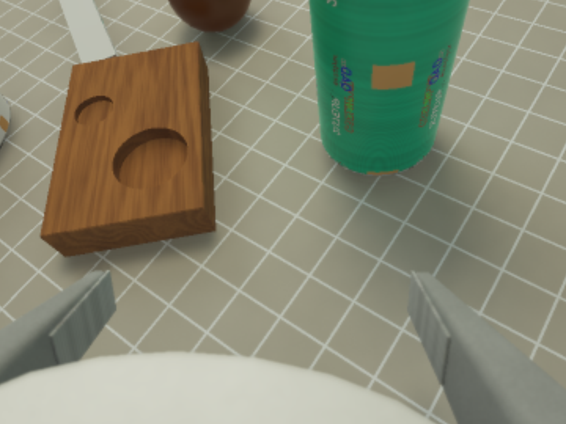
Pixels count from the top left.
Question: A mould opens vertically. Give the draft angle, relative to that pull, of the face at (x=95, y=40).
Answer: approx. 90 deg

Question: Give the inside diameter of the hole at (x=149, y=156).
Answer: approx. 35 mm

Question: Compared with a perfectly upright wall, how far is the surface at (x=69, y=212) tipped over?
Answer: approx. 90 deg

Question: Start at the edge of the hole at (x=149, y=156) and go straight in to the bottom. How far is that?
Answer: approx. 7 mm

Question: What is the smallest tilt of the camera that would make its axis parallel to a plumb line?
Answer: approx. 33 deg

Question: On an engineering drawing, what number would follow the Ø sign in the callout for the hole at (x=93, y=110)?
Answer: approx. 20 mm

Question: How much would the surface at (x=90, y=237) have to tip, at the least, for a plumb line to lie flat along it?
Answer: approx. 0 deg

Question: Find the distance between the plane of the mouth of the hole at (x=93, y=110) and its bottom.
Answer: approx. 3 mm

